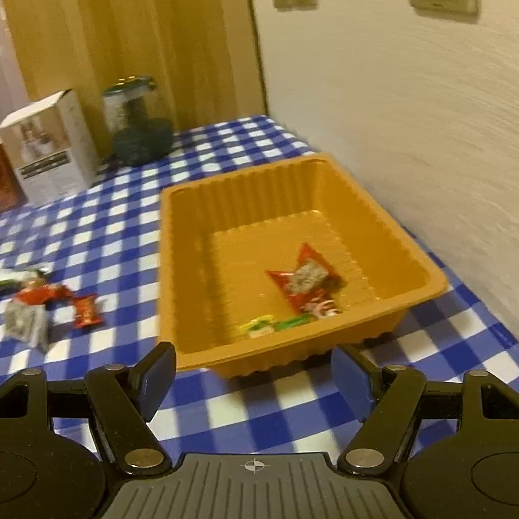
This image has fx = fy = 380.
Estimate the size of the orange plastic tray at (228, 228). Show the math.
Actual span ≈ 21.2 cm
Edge pixels: (160, 293), (403, 230)
Span in pixels = sqrt((403 - 160)^2 + (293 - 230)^2) = 251 px
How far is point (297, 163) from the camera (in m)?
0.446
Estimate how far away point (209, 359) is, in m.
0.237
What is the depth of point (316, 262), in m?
0.349
